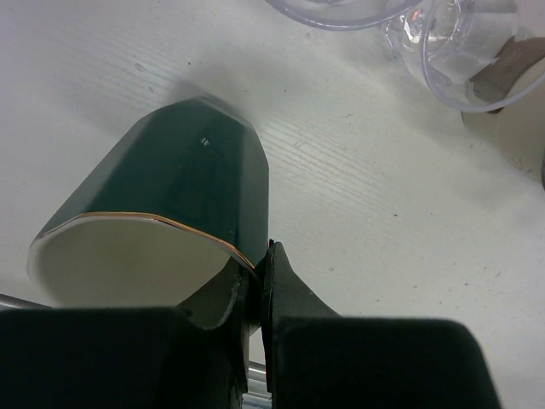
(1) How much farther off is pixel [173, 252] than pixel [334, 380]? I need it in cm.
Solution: 11.1 centimeters.
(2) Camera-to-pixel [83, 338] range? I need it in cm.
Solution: 3.3 centimeters.
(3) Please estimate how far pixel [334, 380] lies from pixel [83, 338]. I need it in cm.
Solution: 2.5 centimeters.
